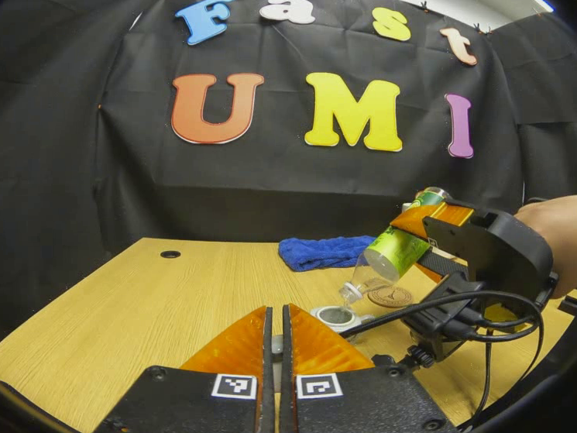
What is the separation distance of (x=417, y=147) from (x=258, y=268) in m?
0.682

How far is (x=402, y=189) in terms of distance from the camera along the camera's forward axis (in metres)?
0.751

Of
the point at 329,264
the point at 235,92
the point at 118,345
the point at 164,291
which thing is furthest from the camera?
the point at 235,92

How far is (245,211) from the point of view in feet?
2.382

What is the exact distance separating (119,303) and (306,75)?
2.839ft

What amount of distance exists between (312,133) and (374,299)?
56.3cm

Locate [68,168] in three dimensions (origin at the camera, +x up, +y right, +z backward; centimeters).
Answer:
(15.9, -65.9, -51.2)

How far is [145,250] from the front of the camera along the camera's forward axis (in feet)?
1.907

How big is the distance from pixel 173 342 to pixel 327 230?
586 millimetres

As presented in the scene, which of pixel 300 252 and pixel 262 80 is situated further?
pixel 262 80

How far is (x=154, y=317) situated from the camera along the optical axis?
295 millimetres

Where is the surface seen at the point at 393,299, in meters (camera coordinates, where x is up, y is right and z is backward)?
(-0.169, 0.188, -0.394)

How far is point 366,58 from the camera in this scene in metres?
0.709

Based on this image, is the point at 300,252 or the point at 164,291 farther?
the point at 300,252

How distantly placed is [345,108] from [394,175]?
0.958ft

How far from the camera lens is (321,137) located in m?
0.723

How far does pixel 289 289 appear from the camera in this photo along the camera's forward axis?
17.57 inches

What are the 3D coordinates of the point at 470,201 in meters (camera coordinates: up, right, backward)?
(0.058, 0.717, -0.781)

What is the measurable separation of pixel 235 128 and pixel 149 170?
30.8 cm

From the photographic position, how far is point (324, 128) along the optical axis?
28.39 inches

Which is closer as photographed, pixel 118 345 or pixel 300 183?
pixel 118 345

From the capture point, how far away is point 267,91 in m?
0.704

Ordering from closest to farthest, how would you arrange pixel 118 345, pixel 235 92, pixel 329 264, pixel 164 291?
1. pixel 118 345
2. pixel 164 291
3. pixel 329 264
4. pixel 235 92
